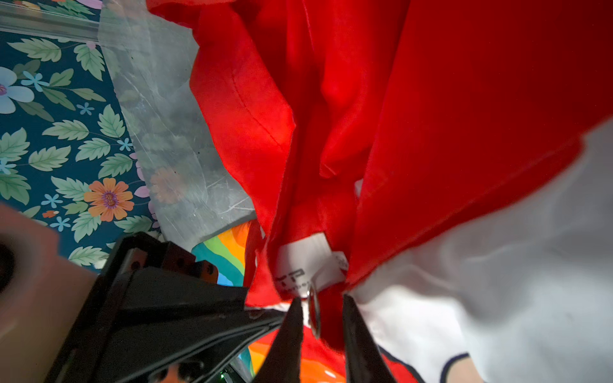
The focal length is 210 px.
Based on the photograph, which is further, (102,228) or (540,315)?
(102,228)

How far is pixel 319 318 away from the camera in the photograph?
3.66 inches

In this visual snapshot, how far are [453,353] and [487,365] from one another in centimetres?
1.4

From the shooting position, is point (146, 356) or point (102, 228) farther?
point (102, 228)

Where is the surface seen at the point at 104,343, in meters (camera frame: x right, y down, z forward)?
(-0.089, 0.062, 0.092)

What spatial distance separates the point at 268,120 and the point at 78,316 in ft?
0.409

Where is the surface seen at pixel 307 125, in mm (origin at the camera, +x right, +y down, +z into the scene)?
(-2, -29, 105)

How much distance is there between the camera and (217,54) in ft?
0.395

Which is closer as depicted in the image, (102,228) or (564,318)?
(564,318)

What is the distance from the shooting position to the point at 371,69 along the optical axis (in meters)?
0.086

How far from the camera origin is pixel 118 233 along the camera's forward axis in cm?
57.7

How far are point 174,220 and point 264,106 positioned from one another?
18.07 inches

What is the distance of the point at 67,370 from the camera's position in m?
0.089

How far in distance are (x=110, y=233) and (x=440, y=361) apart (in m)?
0.752

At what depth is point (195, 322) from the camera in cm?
10.0

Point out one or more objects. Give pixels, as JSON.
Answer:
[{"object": "zipper ring", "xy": [313, 311]}]

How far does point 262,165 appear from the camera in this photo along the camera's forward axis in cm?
11.3

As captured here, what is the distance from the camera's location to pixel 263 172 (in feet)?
0.369
